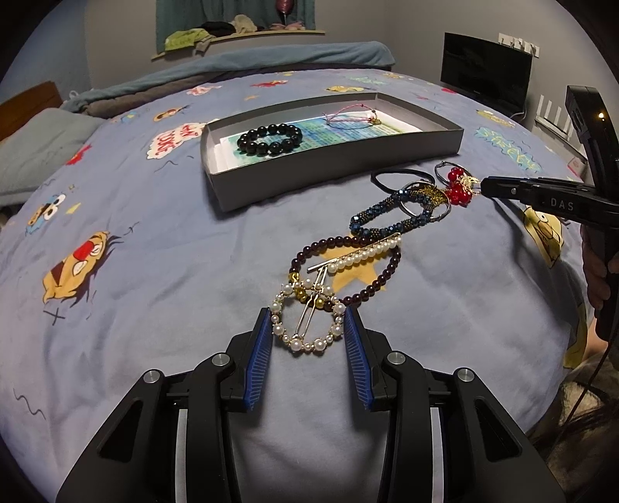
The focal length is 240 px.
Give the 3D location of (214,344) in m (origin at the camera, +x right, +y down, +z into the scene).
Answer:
(-0.049, 0.046, 0.110)

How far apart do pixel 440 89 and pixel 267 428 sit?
1077 mm

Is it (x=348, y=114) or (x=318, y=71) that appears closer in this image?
(x=348, y=114)

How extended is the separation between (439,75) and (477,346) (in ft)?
6.695

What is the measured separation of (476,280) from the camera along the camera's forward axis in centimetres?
13.3

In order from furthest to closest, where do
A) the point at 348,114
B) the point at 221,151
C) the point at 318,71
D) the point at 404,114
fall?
the point at 318,71
the point at 348,114
the point at 404,114
the point at 221,151

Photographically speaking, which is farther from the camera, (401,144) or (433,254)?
(401,144)

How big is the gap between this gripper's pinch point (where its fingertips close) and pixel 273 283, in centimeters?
2.9

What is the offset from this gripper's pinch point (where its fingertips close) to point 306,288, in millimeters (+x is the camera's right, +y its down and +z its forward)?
(-2, -17, 2)

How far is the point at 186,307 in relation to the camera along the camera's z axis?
0.122 meters

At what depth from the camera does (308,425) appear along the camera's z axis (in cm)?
8.9

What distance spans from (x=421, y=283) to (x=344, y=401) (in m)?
0.085

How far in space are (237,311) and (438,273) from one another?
0.415 ft

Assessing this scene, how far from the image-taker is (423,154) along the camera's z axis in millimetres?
223

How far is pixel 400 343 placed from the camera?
0.115 meters

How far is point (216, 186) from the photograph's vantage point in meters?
0.166

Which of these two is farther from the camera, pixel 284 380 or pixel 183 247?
pixel 183 247

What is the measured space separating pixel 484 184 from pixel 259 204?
21.0cm

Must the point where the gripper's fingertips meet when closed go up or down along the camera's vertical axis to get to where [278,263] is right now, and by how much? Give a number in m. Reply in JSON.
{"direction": "up", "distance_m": 0.030}

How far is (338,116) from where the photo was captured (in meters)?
0.328

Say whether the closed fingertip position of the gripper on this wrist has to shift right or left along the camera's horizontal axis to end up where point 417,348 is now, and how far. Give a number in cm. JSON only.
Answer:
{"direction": "right", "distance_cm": 5.8}

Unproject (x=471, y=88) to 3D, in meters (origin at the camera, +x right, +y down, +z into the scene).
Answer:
(1.087, -1.126, 1.020)

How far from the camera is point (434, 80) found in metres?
1.308

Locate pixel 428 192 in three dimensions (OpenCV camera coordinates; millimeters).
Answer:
(104, -55, 185)

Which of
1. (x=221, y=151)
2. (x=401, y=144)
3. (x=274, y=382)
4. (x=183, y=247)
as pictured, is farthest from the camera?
(x=221, y=151)

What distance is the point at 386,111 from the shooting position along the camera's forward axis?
335 millimetres

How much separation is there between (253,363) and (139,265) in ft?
0.420
